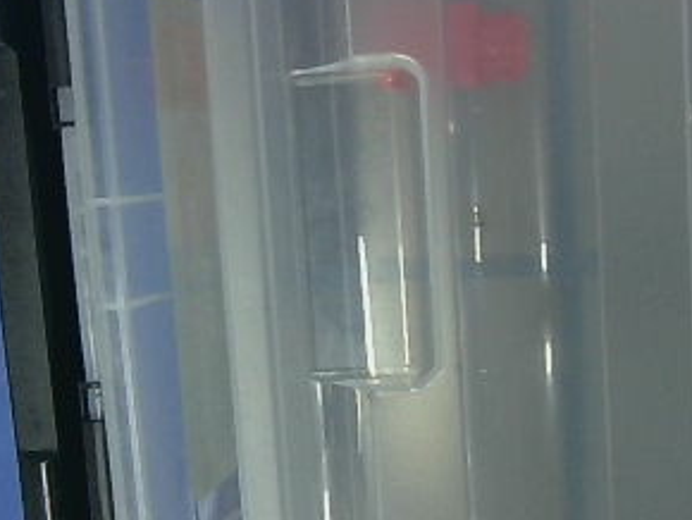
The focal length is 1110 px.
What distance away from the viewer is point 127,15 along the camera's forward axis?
0.306 meters

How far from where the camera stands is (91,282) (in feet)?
0.981

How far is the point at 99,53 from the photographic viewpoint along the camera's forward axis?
11.59 inches

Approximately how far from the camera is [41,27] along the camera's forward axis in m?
0.313
